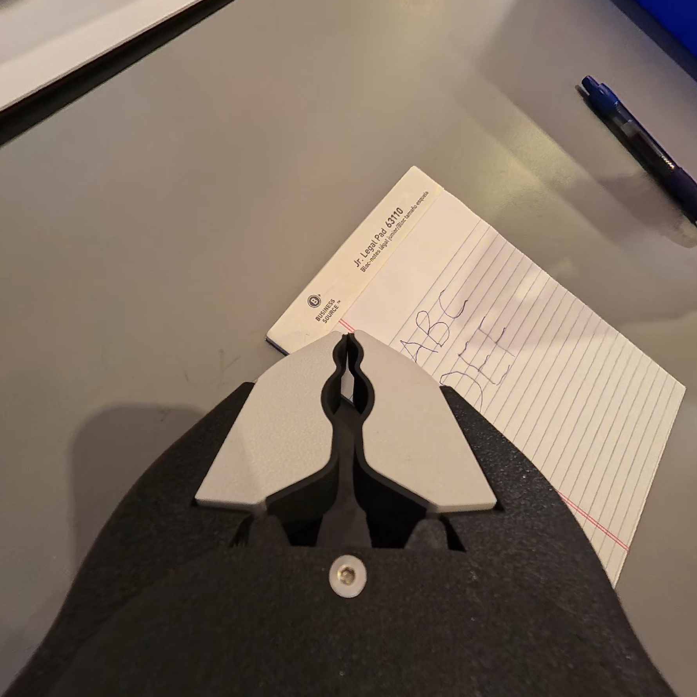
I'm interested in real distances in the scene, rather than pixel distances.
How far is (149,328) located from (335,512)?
0.11 metres

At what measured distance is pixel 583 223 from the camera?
199 mm

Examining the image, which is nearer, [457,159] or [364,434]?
[364,434]

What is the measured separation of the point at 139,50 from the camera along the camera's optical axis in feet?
0.54

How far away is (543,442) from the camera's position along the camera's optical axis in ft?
0.52

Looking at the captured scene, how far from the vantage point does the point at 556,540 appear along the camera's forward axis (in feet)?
0.19

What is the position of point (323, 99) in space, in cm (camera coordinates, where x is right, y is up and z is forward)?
(-1.4, 13.9, 18.0)

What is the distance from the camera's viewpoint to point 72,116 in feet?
0.49

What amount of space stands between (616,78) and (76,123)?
35.0 centimetres

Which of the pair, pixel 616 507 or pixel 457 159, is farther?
pixel 457 159

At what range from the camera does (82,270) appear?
13.6cm

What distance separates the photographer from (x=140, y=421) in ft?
0.42

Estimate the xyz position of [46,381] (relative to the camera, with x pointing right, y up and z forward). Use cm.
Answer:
(-11.7, -1.3, 12.4)

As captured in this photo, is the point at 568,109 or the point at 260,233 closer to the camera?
the point at 260,233

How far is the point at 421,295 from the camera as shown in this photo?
0.16 meters

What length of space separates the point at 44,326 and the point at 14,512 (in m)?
0.07

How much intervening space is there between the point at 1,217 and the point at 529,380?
252 mm
